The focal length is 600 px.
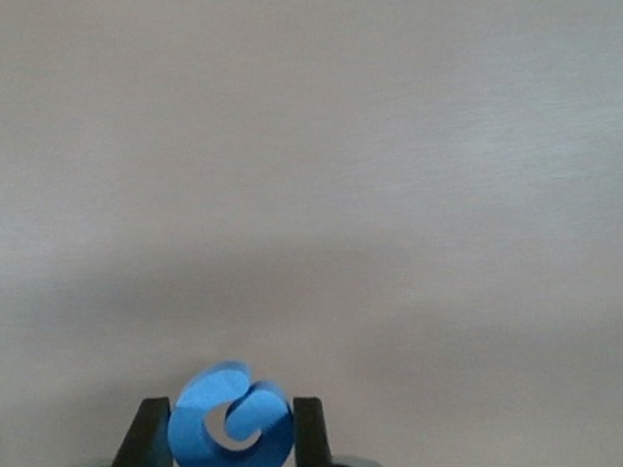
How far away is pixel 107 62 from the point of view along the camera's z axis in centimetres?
23.6

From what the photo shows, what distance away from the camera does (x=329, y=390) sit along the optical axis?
23.7 cm

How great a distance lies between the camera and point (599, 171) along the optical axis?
0.756 ft

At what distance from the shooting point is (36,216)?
24.0 centimetres

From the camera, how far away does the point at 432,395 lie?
23.6 cm

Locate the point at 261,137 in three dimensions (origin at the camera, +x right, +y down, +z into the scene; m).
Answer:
(-0.020, -0.038, 0.235)

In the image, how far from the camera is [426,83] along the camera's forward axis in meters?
0.23

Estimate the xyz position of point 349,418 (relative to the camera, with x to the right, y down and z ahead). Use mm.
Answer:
(14, 72, 237)

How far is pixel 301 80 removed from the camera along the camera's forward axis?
23.3cm

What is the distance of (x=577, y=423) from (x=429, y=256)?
0.273ft

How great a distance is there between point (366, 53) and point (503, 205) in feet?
0.26

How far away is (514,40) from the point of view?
0.23m

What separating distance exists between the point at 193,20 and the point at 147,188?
70mm

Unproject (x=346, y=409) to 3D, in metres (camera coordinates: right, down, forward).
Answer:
(0.013, 0.069, 0.237)

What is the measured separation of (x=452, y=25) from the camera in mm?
230

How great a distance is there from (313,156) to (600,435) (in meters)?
0.15

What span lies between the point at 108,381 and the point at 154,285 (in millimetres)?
44

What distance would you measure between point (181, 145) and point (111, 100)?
0.04 meters
